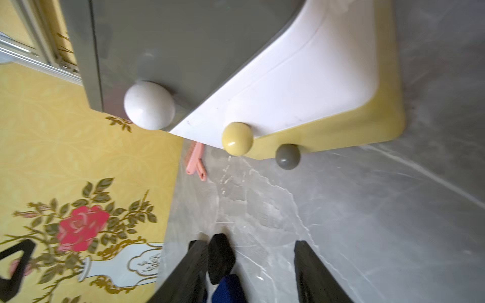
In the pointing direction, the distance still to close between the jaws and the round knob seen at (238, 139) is 0.076 meters.
